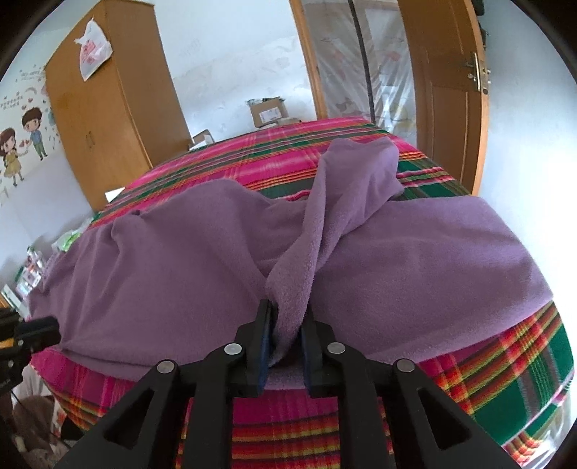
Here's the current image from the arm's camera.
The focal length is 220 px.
The real-world distance between pixel [118, 344] and pixel [297, 112] is approximately 153.4 centimetres.
Pixel [182, 130] lies at roughly 132.5 centimetres from the camera.
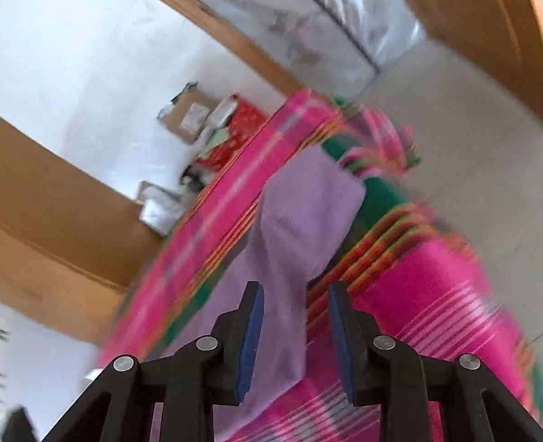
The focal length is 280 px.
The real-world distance between pixel [446, 404] and pixel [280, 325] is approximately 11.5 centimetres.
Pixel [62, 162] lies at roughly 118.9 centimetres from the camera.
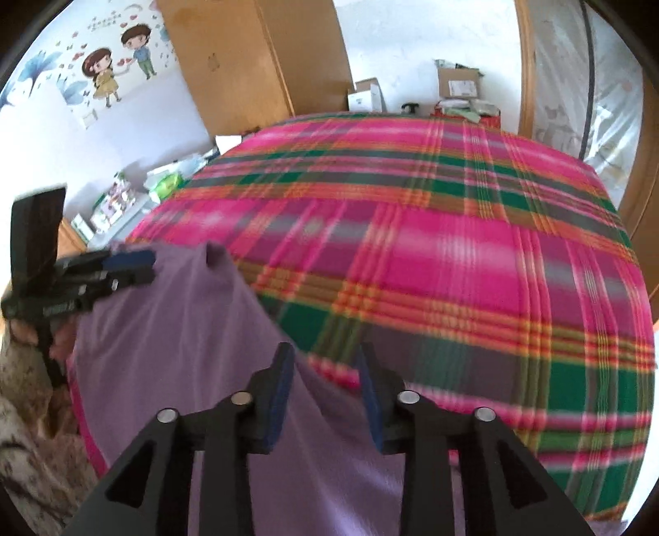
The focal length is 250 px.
The real-world distance between pixel [190, 379] and pixel [150, 411] is approximately 5.1 centimetres.
Pixel [445, 167] lies at roughly 27.4 centimetres from the camera.
